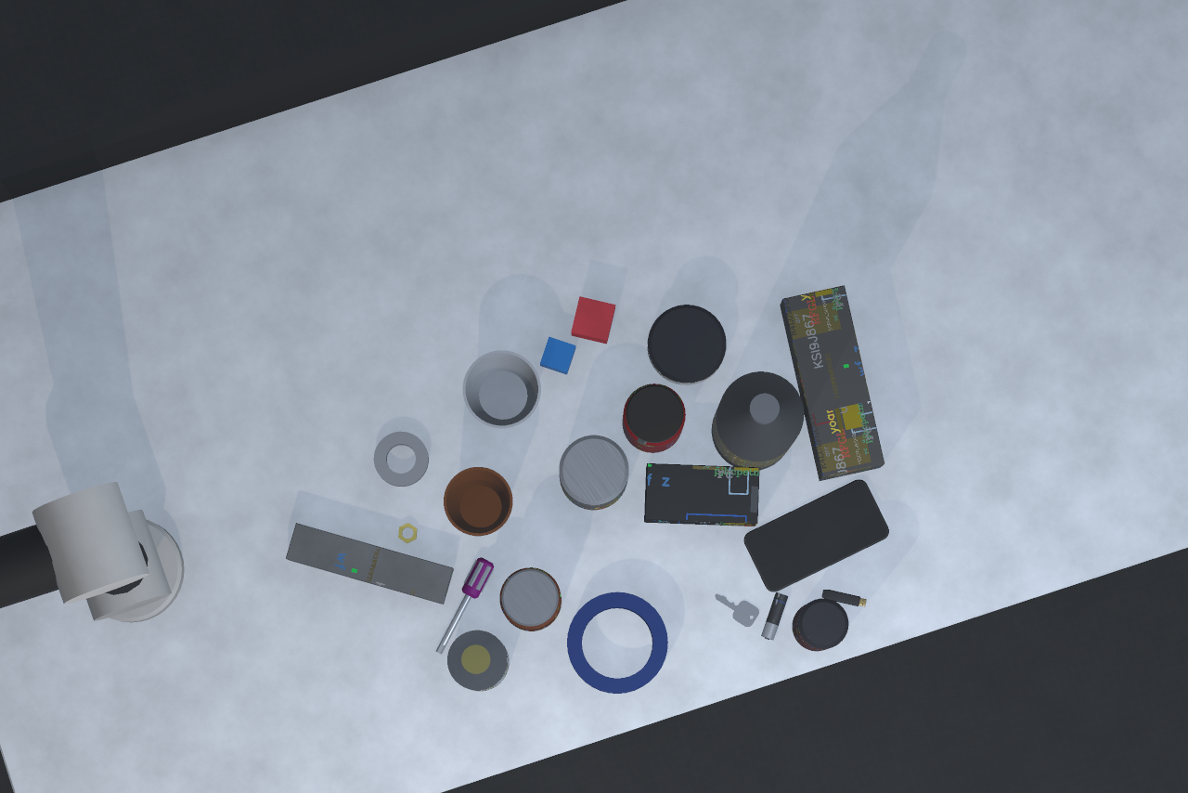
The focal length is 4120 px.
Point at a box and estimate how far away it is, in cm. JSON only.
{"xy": [369, 564], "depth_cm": 440.5}
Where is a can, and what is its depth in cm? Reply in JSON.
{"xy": [686, 344], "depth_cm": 443.5}
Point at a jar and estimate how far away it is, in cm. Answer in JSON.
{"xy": [530, 599], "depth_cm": 432.2}
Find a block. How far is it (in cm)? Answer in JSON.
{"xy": [558, 356], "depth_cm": 443.8}
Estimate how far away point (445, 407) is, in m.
4.464
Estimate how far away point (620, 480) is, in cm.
434.8
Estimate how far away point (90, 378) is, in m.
4.465
